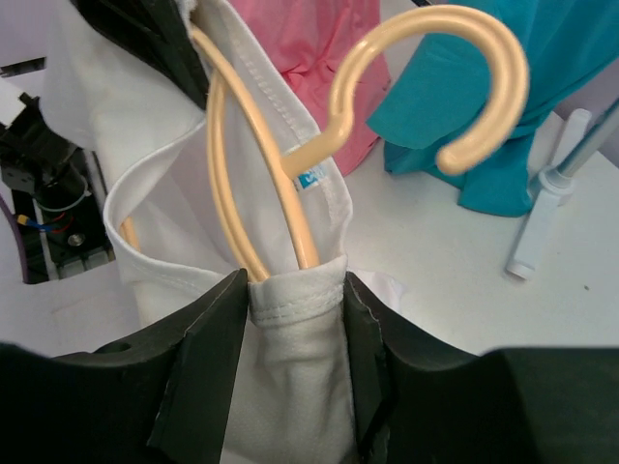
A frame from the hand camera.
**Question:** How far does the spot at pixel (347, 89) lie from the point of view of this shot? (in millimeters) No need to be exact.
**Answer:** around 134 millimeters

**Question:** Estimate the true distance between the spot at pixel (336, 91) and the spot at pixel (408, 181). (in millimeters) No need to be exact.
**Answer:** around 463 millimeters

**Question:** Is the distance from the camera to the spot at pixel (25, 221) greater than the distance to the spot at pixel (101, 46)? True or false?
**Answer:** true

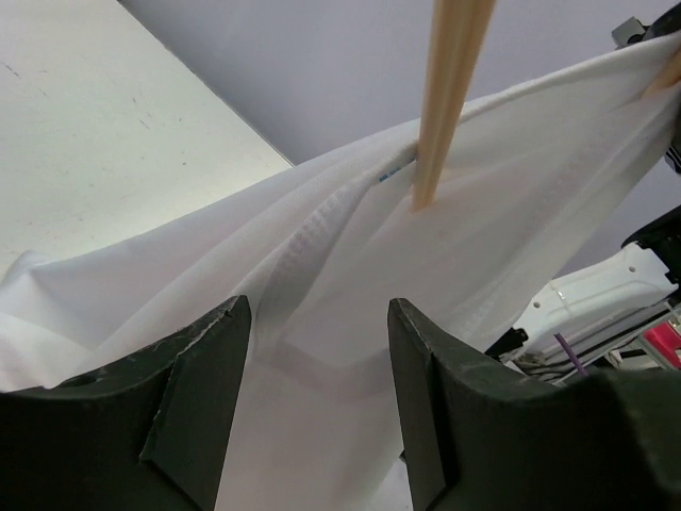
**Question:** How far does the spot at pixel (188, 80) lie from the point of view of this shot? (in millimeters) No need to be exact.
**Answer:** around 646 millimeters

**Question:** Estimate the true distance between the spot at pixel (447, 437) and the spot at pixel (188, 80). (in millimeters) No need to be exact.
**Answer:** around 696 millimeters

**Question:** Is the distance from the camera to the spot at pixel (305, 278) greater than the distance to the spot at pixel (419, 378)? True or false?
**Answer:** true

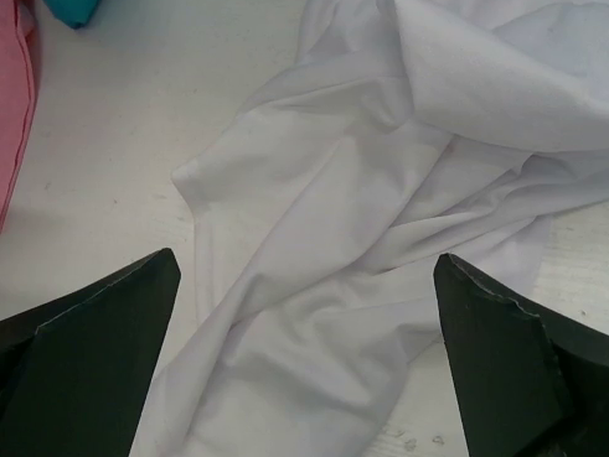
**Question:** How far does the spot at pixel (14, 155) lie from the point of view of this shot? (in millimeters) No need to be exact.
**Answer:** around 395 millimeters

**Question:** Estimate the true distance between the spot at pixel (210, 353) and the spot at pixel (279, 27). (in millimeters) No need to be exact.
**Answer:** around 229 millimeters

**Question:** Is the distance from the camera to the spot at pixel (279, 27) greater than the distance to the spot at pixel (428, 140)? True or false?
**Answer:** true

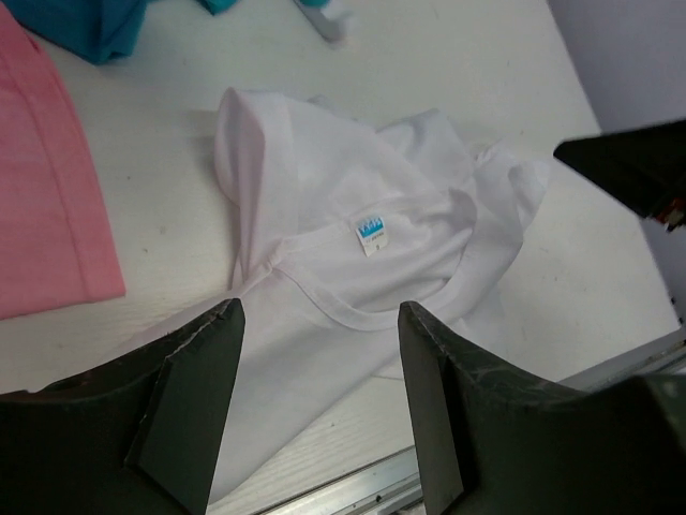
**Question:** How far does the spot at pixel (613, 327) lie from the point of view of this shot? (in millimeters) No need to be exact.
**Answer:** around 515 millimeters

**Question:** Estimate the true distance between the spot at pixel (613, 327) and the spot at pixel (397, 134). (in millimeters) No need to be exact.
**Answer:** around 367 millimeters

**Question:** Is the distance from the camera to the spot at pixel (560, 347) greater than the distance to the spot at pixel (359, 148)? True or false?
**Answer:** true

